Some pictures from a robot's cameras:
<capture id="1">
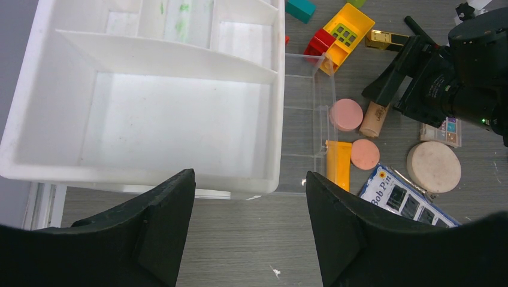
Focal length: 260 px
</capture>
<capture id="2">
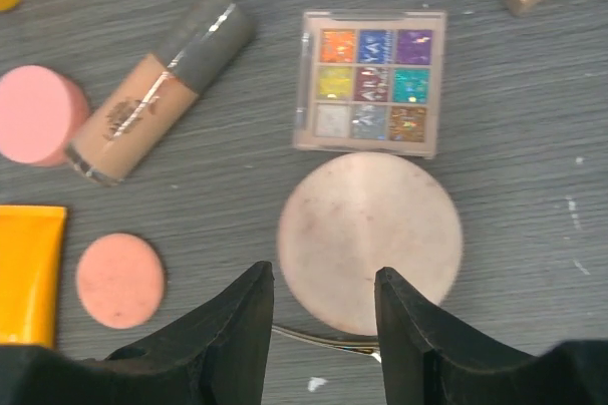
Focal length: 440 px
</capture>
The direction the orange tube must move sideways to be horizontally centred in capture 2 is right.
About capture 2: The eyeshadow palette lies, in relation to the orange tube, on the right side of it in the image.
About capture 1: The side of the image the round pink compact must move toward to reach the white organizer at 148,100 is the left.
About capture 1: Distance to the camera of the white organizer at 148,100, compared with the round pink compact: closer.
